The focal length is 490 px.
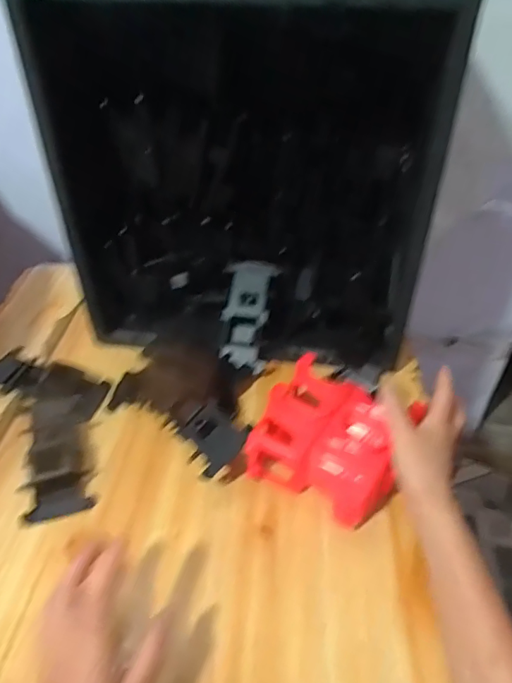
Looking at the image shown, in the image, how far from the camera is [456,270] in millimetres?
928

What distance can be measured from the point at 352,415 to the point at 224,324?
0.235m

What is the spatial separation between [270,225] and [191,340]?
189mm

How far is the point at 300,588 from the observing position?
448mm

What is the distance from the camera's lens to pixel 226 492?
521 millimetres

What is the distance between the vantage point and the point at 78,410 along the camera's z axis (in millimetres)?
594

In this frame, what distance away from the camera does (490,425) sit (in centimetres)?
122.6

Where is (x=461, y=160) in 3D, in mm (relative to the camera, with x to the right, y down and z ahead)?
(345, -304, 818)

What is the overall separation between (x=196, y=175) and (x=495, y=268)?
24.01 inches

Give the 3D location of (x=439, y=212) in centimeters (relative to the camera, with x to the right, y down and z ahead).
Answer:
(32.9, -23.2, 87.4)

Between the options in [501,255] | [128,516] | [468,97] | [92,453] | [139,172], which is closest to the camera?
[128,516]

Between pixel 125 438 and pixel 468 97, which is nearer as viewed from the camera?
pixel 125 438

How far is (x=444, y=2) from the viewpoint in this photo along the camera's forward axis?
40.9cm

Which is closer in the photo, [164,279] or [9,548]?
[9,548]

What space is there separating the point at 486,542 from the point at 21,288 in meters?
1.047

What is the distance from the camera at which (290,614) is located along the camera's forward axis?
431 mm

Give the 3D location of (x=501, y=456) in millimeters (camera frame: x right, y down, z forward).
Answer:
(581, 273, 1154)

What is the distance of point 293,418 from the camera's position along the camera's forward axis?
514mm

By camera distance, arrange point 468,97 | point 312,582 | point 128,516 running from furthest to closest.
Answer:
point 468,97, point 128,516, point 312,582

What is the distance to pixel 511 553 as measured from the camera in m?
1.009

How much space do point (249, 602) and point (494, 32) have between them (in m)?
0.807

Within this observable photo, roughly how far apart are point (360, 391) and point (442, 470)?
13.2 centimetres
